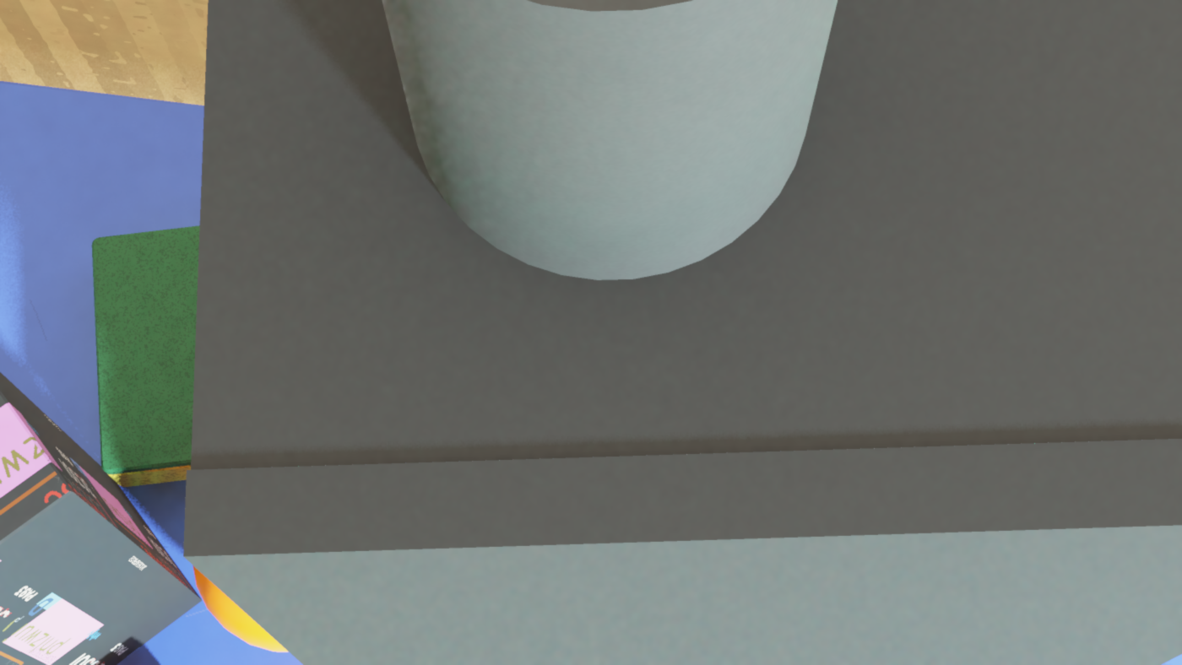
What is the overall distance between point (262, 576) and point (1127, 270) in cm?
13.9

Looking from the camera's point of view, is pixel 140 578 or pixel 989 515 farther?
pixel 140 578

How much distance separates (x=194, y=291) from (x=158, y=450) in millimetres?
70

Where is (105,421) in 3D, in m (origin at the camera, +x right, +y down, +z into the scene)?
(-0.201, 0.037, 0.781)

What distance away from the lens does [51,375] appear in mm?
818

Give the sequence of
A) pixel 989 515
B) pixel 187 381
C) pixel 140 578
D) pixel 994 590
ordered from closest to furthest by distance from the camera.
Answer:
pixel 989 515 < pixel 994 590 < pixel 140 578 < pixel 187 381

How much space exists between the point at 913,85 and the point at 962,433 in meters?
0.06

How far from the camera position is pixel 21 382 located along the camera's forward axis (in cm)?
81.7

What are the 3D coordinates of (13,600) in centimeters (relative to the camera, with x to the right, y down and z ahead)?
(-19.6, 9.1, 64.0)

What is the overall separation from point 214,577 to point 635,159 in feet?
0.32

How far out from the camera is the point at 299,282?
285mm

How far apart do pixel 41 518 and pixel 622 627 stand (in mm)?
311

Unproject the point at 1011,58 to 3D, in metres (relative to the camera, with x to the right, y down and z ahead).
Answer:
(0.066, -0.043, 0.295)

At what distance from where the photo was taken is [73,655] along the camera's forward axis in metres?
0.73

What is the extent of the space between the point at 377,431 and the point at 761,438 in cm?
5.6

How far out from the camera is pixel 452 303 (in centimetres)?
28.4

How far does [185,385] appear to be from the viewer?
0.79 metres

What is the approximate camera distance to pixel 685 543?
273 millimetres

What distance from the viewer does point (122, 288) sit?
799 mm

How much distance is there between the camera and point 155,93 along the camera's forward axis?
69.59 inches

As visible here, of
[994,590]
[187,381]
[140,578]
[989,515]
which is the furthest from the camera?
[187,381]

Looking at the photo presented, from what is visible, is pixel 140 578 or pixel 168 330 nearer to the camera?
pixel 140 578

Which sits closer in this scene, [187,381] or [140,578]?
[140,578]
